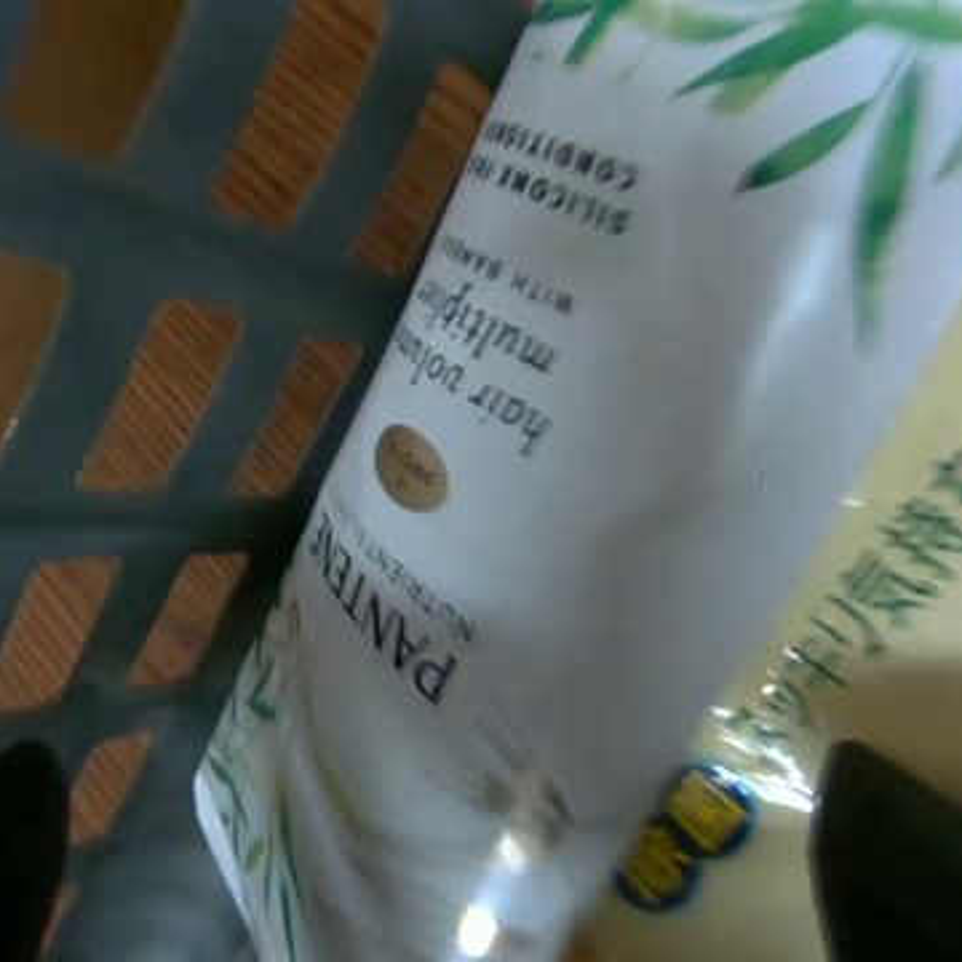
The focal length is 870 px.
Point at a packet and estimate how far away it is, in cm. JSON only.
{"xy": [754, 164], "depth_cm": 7.2}
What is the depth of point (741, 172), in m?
0.073
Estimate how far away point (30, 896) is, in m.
0.088
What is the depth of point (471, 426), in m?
0.090
